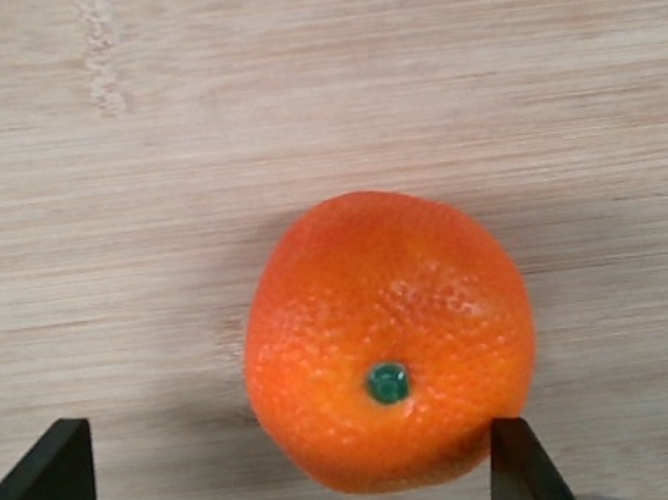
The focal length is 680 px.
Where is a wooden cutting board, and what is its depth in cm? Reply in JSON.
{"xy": [53, 179], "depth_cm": 18.6}
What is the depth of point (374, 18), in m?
0.178
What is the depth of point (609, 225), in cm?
19.0
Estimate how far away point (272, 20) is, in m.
0.178
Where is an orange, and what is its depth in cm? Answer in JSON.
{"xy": [391, 332], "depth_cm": 14.1}
